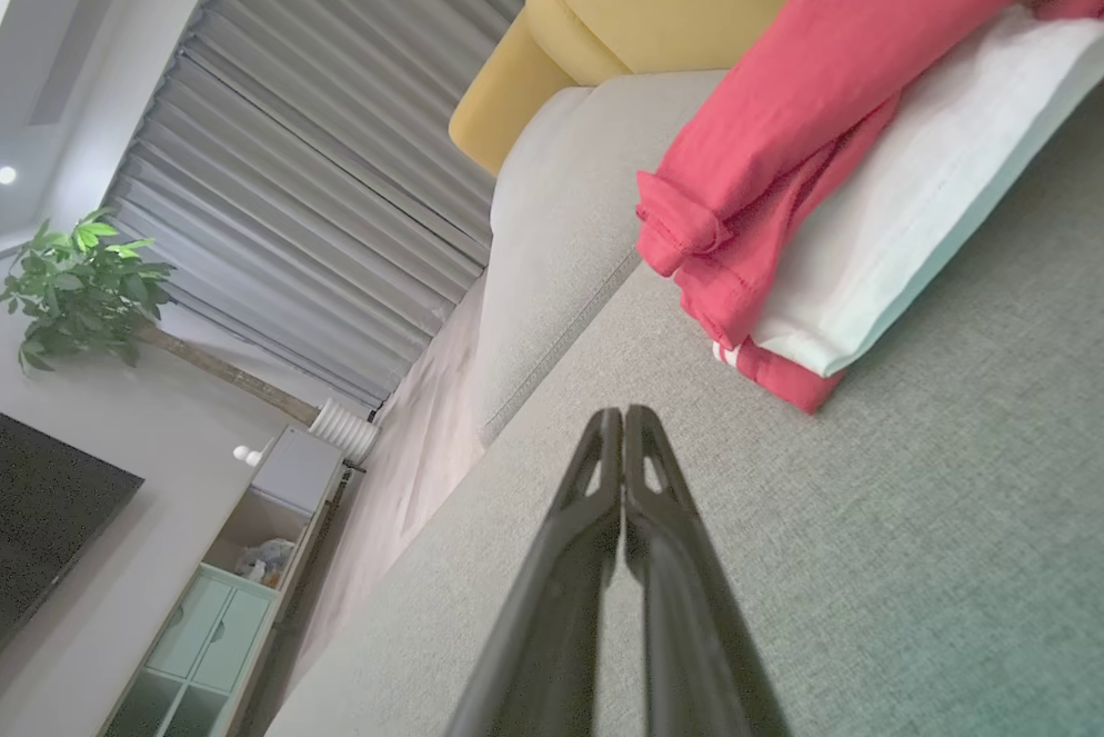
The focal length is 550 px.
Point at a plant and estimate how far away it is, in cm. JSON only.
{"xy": [80, 291], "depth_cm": 255.0}
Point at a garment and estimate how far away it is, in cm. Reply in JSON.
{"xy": [843, 162], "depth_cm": 18.0}
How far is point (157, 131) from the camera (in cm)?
305.9
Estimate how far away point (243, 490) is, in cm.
245.3
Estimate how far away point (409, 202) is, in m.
3.44
